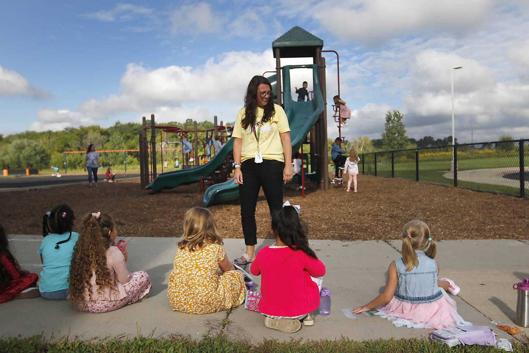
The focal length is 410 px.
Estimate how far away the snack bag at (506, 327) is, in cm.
274.6
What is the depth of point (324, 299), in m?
3.113
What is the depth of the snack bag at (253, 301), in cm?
323.4
